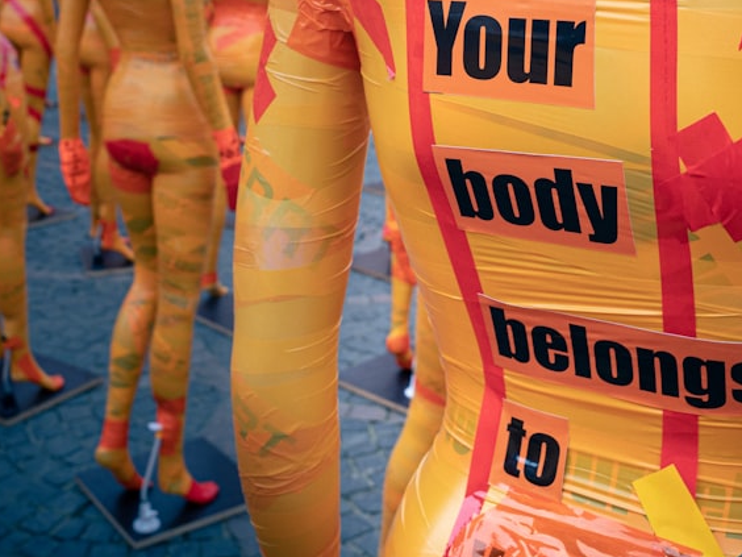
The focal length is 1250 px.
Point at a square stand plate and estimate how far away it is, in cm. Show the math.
Location: (169, 503)
Edge pixels: (99, 510), (240, 486)
Span in pixels = √((240 - 99)² + (510 - 486)²) = 143 px
Real span ≈ 37.7 cm
Distance from the camera = focal length × real span / span in pixels = 1250 × 37.7 / 143 = 329.5 cm
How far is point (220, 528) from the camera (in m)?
3.214
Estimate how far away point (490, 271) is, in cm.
136.7
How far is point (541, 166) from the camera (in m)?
1.286
